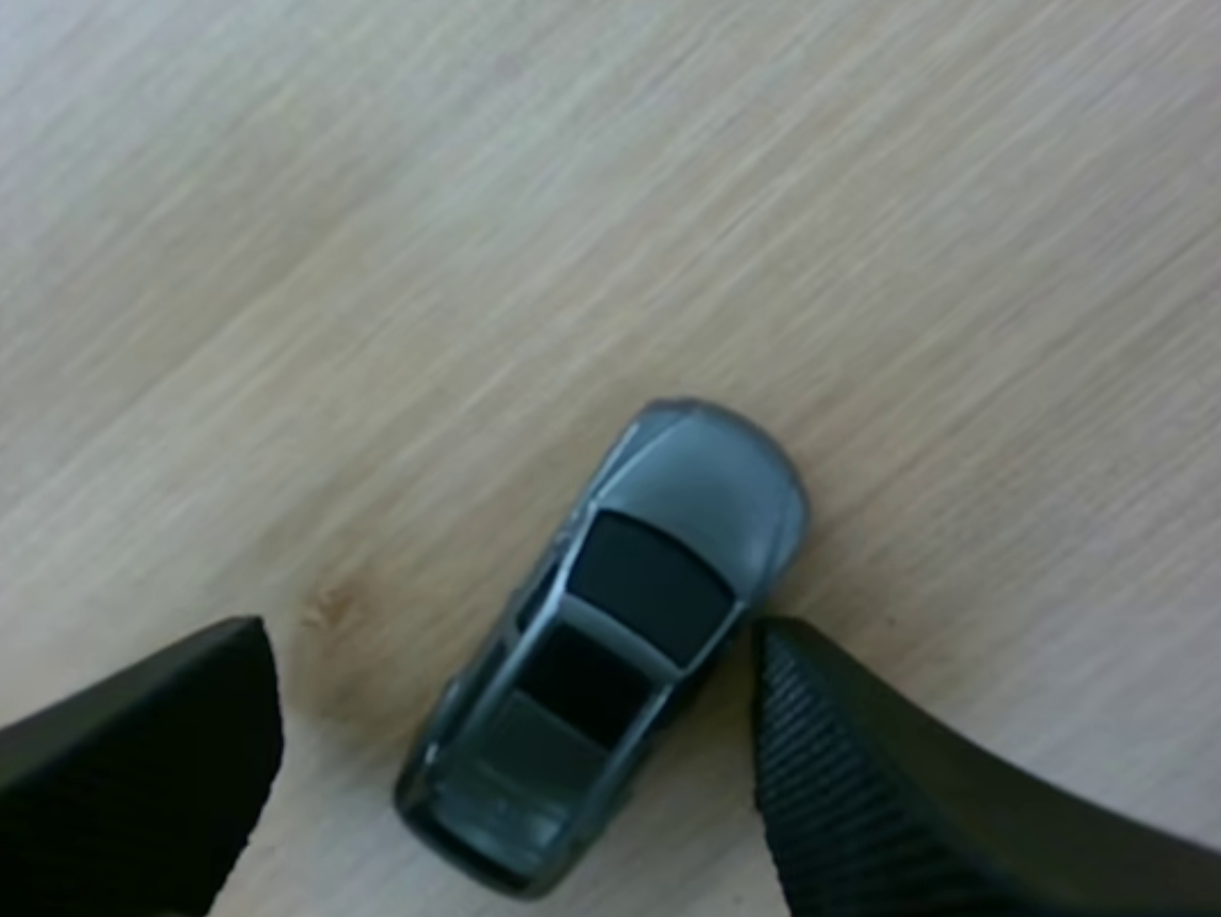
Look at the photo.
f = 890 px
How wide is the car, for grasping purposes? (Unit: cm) 2.3 cm
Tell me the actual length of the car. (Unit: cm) 6.3 cm
